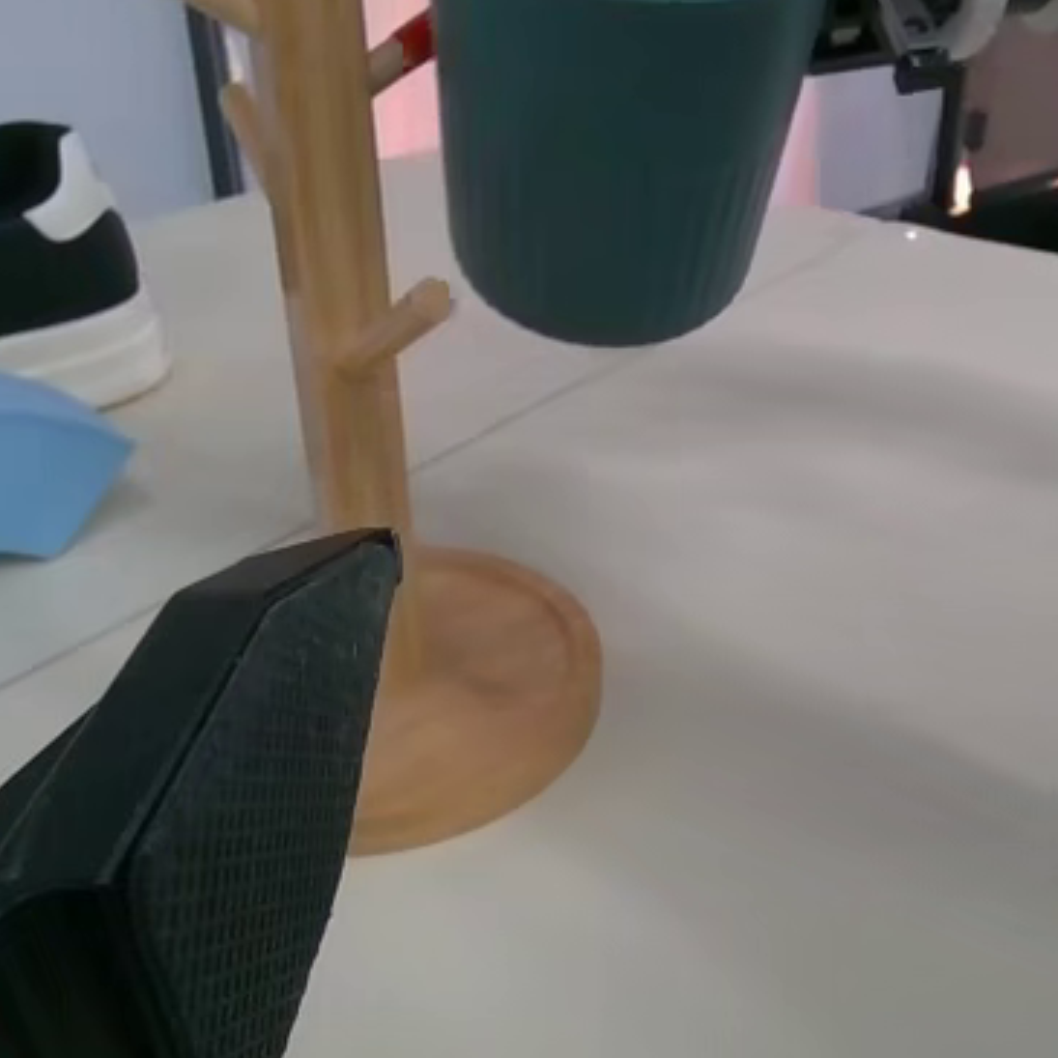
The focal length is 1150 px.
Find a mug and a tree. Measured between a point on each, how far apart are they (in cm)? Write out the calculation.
Mug: pixel (627, 65), depth ≈ 20.4 cm
Tree: pixel (308, 137), depth ≈ 23.7 cm
Gap in the image plane ≈ 6.8 cm
Depth gap = 23.7 − 20.4 = 3.3 cm
Straight-line distance = √(gap in the image plane² + depth gap²) = √(6.8² + 3.3²) = 7.6 cm
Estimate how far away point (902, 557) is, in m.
0.412
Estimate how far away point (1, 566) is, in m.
0.397
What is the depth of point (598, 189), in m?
0.228
